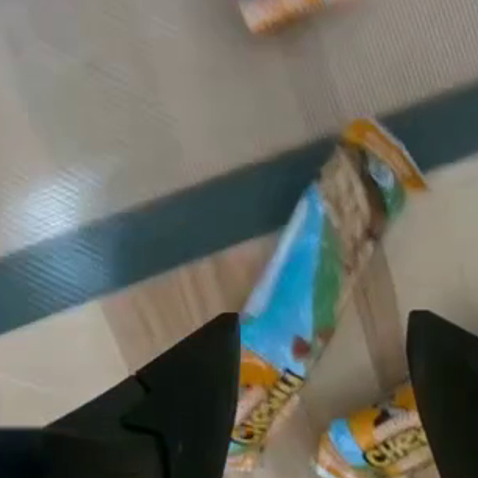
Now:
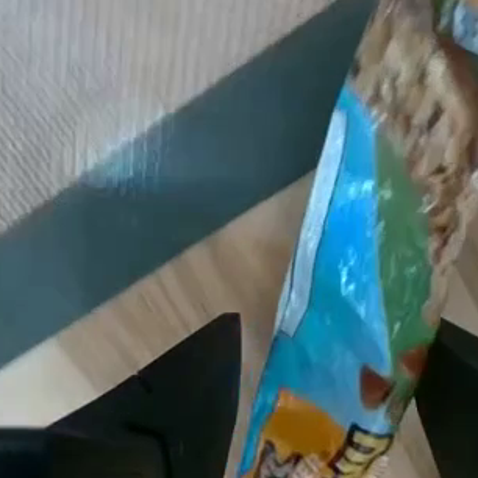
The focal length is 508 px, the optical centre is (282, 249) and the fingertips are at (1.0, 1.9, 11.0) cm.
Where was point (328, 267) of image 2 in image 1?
[286, 280]
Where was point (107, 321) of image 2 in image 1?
[135, 294]
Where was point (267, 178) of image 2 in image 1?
[255, 225]
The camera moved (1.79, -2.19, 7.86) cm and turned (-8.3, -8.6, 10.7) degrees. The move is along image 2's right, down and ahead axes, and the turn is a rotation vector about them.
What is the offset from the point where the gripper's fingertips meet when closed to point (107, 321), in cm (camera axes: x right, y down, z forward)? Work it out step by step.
Same point in image 1: (135, 294)
Lens distortion: small
Corrected for the turn = (135, 294) rotated by (8.3, 8.6, -10.7) degrees = (219, 239)
Parallax in x = 219 - 107 = 112 px
Pixels from centre = 219 - 282 = -63 px
Depth = (focal length * move right - pixels from centre * move ahead) / parallax = (508 * 1.79 - (-63) * 7.86) / 112 = (909.32 - (-495.18)) / 112 = 1404.5 / 112 = 12.5 cm
Right of the camera = (x - centre x) * depth / focal length = (107 - 282) * 12.5 / 508 = -4.3 cm
Down from the camera = (y - centre y) * depth / focal length = (321 - 249) * 12.5 / 508 = 1.8 cm
Offset = (right, down, depth) - fingertips = (-4.3, 1.8, 12.5) - (1.0, 1.9, 11.0) = (-5.3, -0.1, 1.5) cm
Is that point where the fingertips would close? no
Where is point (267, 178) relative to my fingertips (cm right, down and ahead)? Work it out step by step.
Same point in image 1: (255, 225)
Lens distortion: small
Corrected for the turn = (255, 225) rotated by (8.3, 8.6, -10.7) degrees = (320, 149)
Parallax in x = 320 - 267 = 53 px
Pixels from centre = 320 - 282 = 38 px
Depth = (focal length * move right - pixels from centre * move ahead) / parallax = (508 * 1.79 - 38 * 7.86) / 53 = (909.32 - 298.68) / 53 = 610.64 / 53 = 11.5 cm
Right of the camera = (x - centre x) * depth / focal length = (267 - 282) * 11.5 / 508 = -0.3 cm
Down from the camera = (y - centre y) * depth / focal length = (178 - 249) * 11.5 / 508 = -1.6 cm
Offset = (right, down, depth) - fingertips = (-0.3, -1.6, 11.5) - (1.0, 1.9, 11.0) = (-1.3, -3.5, 0.5) cm
Is that point where the fingertips would close? no
